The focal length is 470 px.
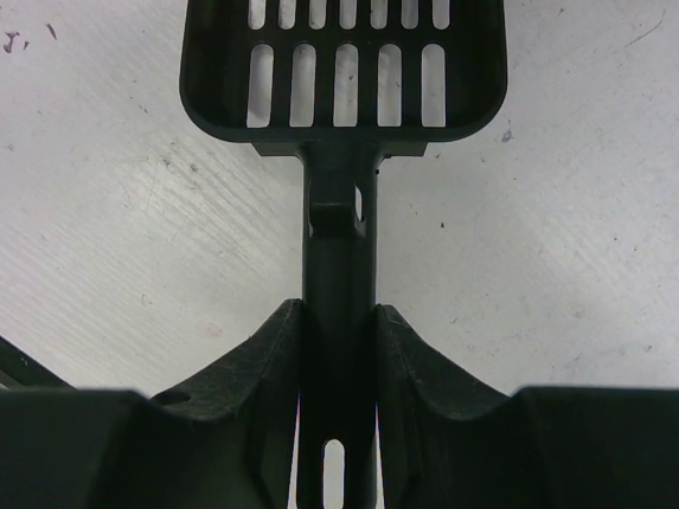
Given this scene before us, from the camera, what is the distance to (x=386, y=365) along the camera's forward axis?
99 mm

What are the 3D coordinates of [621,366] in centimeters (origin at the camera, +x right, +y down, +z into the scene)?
(14.2, 5.7, 23.1)

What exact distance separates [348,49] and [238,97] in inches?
1.75

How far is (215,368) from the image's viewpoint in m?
0.09

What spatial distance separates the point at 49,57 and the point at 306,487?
18.2 cm

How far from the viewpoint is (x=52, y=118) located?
187 mm

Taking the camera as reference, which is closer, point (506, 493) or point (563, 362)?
point (506, 493)

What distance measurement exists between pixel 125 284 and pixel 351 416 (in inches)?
5.09

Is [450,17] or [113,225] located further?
[113,225]

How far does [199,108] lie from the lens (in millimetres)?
143

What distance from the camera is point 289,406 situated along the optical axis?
4.30 inches

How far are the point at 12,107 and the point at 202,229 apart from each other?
8.7 cm

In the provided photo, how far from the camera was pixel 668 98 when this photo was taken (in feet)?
0.64

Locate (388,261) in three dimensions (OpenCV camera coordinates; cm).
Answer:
(2.2, 0.3, 21.0)

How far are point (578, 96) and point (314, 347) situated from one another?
0.15m

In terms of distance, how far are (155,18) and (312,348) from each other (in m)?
0.14

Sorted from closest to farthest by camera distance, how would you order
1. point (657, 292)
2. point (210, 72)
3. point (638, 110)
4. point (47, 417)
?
point (47, 417)
point (210, 72)
point (638, 110)
point (657, 292)

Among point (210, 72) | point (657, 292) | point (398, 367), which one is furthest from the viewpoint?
point (657, 292)

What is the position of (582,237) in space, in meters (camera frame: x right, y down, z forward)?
(0.111, -0.008, 0.210)

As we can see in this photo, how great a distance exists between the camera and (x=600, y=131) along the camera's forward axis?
0.20 metres

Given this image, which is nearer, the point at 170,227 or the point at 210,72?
the point at 210,72

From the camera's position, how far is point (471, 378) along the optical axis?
8.6 cm

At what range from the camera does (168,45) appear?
18.1cm
